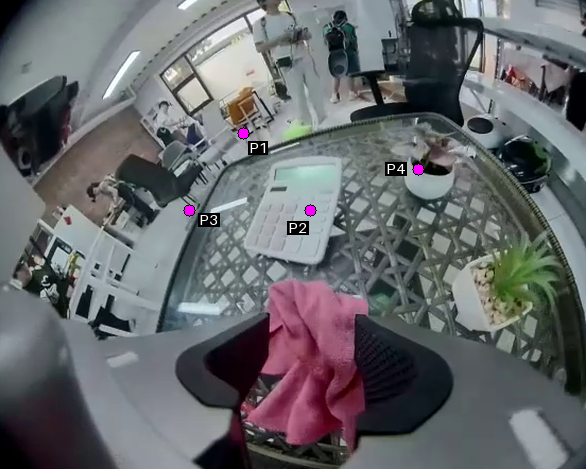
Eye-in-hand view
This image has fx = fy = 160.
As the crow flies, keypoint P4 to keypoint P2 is 138 millimetres.
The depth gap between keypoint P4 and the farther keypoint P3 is 1874 millimetres.
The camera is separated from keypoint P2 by 196 millimetres.
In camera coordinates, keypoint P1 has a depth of 2676 millimetres.
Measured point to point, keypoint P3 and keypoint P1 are 1757 millimetres apart.
